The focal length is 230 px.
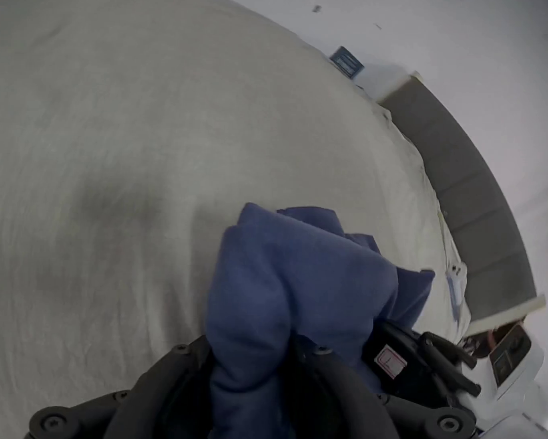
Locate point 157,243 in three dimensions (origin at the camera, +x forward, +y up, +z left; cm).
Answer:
(10.0, -1.1, 5.6)

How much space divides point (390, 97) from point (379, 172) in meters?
0.951

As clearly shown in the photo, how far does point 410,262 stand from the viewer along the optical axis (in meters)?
0.342

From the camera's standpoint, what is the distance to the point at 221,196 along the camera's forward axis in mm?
137

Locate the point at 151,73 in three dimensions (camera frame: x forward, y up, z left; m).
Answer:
(0.141, 0.121, 0.094)

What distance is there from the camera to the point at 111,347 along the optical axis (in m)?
0.066

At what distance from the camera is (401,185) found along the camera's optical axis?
48.8 centimetres

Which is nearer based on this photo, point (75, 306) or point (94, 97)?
point (75, 306)

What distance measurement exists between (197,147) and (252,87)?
135mm

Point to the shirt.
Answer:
(283, 286)

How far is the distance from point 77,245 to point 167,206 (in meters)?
0.051

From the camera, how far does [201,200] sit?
12.6 centimetres

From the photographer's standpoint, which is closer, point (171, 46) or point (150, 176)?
point (150, 176)

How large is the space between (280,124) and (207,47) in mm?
133

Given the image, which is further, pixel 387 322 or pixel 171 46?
pixel 171 46

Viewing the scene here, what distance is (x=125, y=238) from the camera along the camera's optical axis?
0.090 m

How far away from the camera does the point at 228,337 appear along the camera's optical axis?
0.084m

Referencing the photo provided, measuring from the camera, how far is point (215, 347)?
0.271 feet
